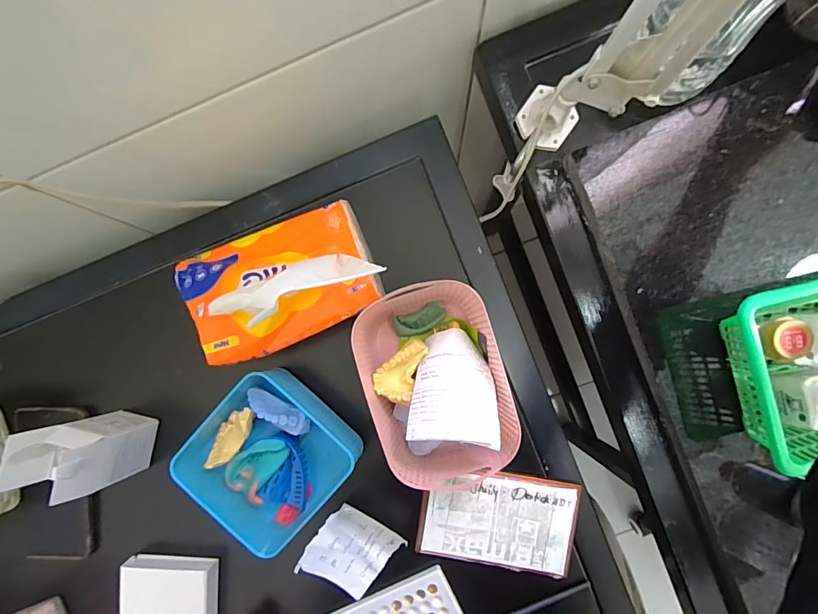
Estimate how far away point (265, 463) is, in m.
0.390
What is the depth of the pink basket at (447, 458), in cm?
39.3
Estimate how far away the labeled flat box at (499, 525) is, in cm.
43.4
